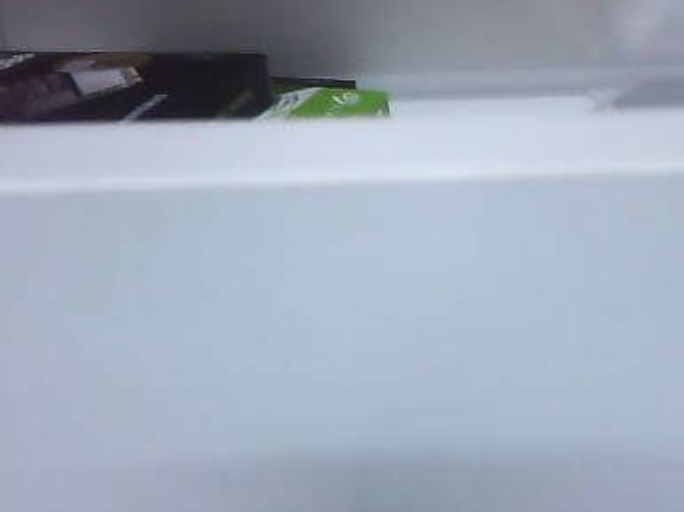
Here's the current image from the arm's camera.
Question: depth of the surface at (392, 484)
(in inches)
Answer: 3.8 in

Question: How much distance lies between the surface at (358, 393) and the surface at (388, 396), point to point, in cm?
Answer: 0.3 cm

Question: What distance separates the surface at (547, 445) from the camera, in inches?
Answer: 3.7 in

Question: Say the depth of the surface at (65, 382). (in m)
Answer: 0.094 m

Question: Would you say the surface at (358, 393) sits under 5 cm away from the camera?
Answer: no

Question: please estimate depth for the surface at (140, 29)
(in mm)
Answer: 482 mm

